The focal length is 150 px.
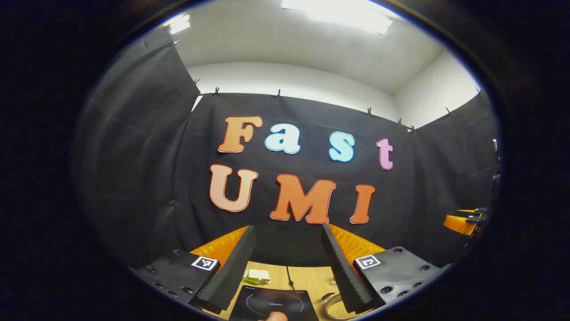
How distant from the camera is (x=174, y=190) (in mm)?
741

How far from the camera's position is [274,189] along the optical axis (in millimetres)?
823

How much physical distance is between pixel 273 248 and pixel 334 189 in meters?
0.579

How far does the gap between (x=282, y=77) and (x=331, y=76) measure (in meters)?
0.903

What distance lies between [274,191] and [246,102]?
0.810 metres

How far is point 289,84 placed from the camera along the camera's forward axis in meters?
1.950

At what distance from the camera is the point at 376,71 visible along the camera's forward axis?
1.583 metres

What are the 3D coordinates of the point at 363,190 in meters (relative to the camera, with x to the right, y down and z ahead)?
(0.517, 0.215, 0.807)

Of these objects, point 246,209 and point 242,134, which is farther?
point 242,134

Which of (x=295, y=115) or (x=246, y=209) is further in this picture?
(x=295, y=115)

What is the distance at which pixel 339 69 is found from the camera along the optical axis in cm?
195.9

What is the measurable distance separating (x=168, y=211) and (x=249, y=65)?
275.9 centimetres

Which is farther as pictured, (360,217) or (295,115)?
(295,115)

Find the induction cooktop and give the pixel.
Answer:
(275,303)

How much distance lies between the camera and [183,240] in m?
0.652

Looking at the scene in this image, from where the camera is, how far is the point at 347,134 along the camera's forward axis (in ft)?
3.098

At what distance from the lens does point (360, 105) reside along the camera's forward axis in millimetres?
1950

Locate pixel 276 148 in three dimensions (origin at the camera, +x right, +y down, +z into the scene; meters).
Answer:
(-0.047, -0.090, 0.906)
